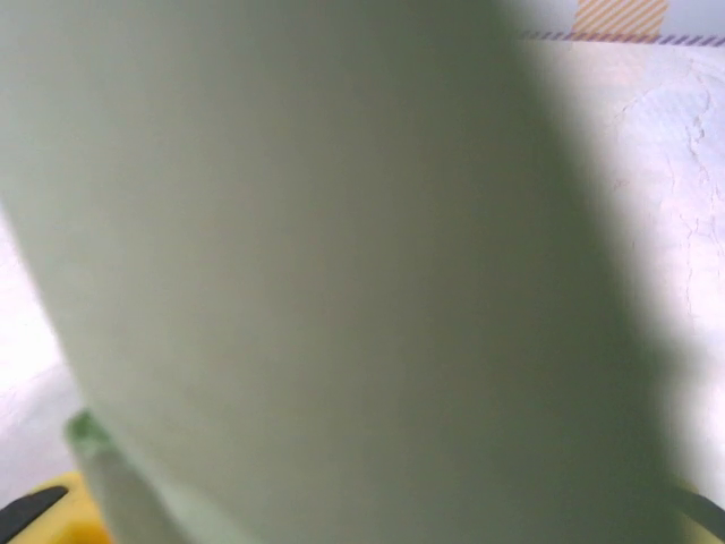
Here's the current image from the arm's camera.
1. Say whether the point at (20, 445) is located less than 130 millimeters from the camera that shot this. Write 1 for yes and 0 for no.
0
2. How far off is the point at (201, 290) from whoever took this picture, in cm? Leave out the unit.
22.8
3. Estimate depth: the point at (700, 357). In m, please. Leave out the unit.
0.180
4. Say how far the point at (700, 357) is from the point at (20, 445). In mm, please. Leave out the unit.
276
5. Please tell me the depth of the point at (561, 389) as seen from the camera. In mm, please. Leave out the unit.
172
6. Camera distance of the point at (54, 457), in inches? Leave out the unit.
6.7
